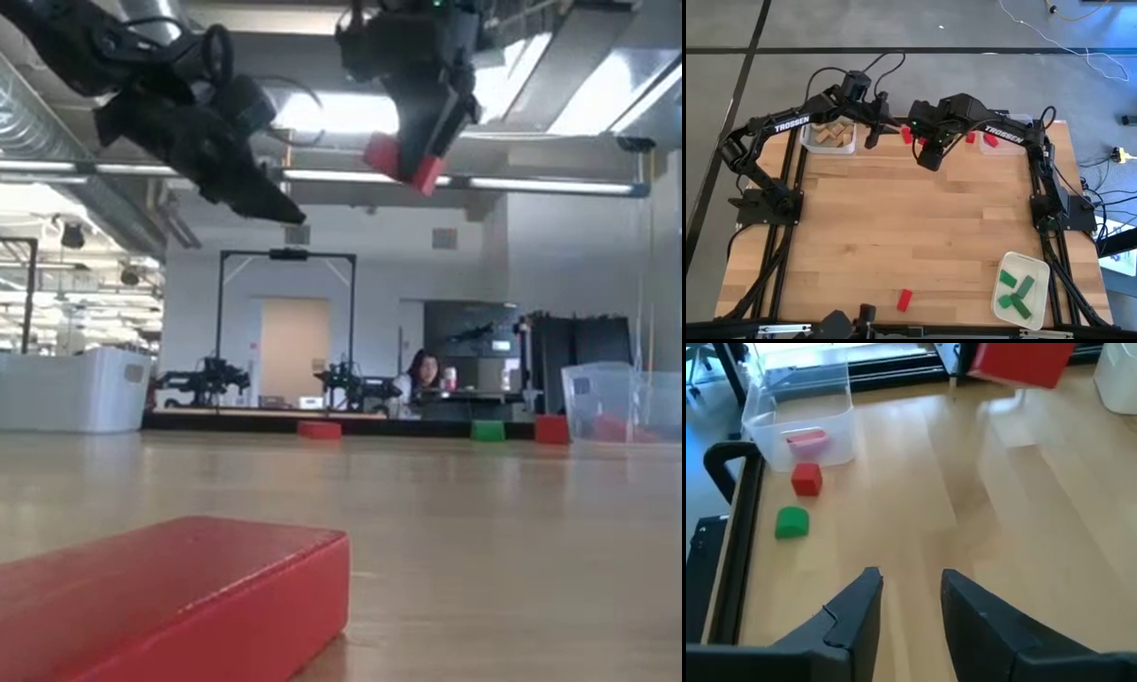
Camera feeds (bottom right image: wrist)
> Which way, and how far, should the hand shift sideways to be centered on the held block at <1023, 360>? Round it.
right by 4 cm
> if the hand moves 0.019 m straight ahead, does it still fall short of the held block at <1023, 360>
yes
